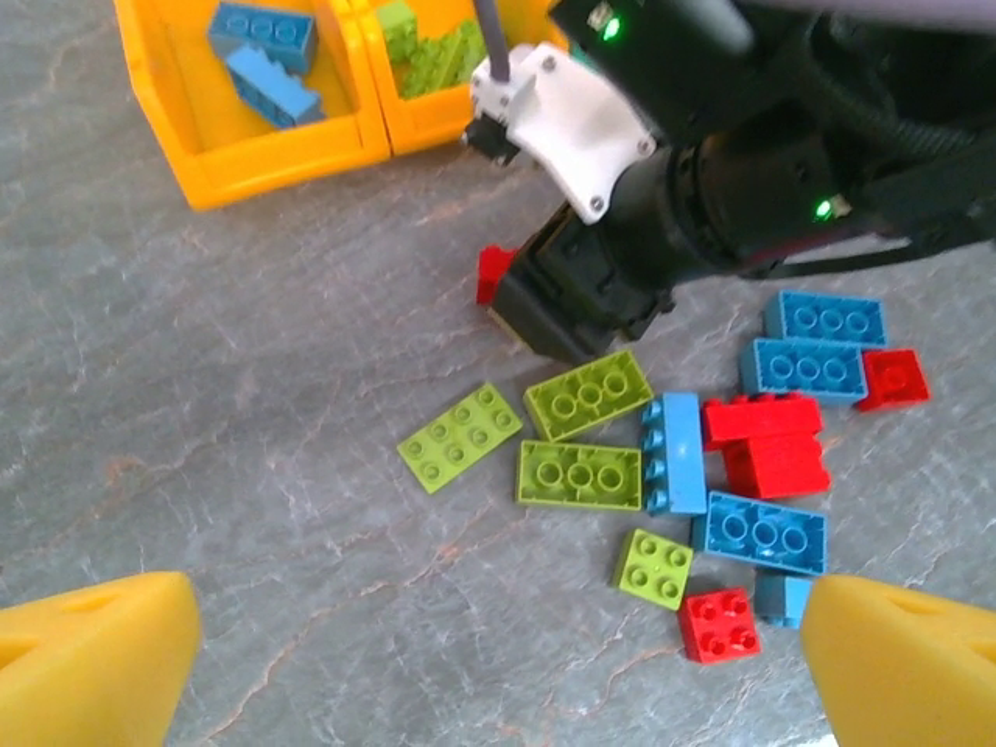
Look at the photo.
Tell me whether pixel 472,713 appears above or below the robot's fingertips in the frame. below
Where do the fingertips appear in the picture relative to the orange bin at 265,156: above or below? below
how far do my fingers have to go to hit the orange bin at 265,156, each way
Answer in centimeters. left: 13.4 centimeters, up: 3.3 centimeters, forward: 29.4 centimeters
